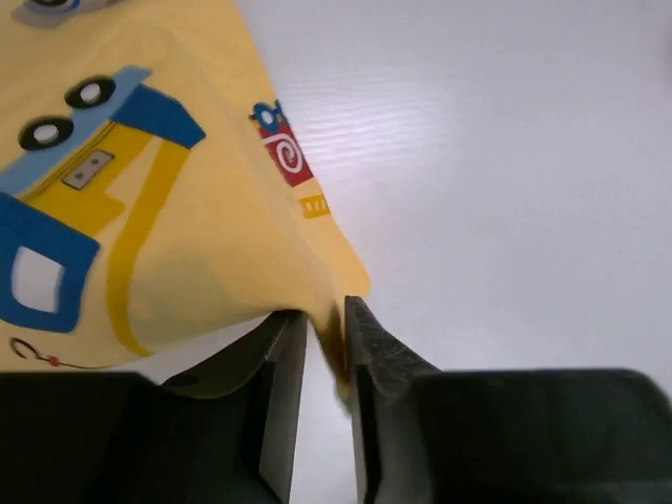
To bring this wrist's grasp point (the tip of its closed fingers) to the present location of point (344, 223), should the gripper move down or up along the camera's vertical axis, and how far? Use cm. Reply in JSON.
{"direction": "up", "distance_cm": 3.8}

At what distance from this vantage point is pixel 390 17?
0.259 metres

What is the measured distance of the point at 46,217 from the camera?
216 millimetres

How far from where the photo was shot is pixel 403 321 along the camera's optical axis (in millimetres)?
277

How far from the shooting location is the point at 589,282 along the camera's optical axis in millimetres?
313

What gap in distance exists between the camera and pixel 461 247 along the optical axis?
11.15 inches

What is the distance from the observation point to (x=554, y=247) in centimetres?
30.3

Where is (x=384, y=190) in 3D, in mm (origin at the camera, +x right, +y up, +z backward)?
(30, 44, -266)

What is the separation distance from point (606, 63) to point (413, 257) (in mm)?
209

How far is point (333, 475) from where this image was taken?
0.898 feet

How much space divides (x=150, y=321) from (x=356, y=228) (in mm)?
133

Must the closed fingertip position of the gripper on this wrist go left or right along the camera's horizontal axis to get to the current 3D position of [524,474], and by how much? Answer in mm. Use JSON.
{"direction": "right", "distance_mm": 19}

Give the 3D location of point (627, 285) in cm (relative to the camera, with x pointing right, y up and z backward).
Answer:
(22.9, -2.2, -32.3)

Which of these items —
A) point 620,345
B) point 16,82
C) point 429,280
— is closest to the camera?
point 16,82

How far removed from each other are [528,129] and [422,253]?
0.390ft

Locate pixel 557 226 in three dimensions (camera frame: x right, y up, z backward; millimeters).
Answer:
(161, 23, -302)

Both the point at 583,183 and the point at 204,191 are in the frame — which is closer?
the point at 204,191

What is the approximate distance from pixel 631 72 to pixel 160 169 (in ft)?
1.129

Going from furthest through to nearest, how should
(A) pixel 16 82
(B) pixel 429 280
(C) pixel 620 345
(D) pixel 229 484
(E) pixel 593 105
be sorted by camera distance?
(C) pixel 620 345 > (E) pixel 593 105 > (B) pixel 429 280 > (A) pixel 16 82 > (D) pixel 229 484

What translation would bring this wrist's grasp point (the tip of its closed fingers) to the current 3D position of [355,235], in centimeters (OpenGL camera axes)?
(1.6, 3.0, -11.4)

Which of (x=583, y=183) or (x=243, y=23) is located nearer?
(x=243, y=23)

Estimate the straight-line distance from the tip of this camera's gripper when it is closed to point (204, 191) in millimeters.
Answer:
118

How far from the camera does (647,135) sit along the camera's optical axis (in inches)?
12.45

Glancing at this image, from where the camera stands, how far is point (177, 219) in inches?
8.92

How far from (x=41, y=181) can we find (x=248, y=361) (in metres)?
0.199

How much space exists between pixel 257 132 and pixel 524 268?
0.208 meters
